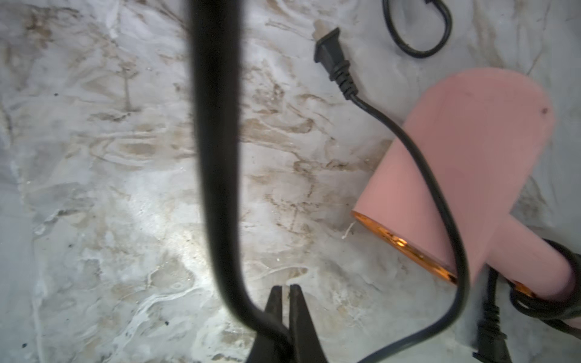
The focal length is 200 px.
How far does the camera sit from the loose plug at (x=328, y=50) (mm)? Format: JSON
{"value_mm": 159}
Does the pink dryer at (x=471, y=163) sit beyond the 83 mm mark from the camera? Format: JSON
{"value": true}
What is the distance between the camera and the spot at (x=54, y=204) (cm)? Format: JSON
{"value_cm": 16.1}
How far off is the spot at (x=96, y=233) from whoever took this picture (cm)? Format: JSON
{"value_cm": 16.4}
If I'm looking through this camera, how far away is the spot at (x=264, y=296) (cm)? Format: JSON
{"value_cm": 17.2}
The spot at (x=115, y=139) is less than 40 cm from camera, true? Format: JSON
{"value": true}
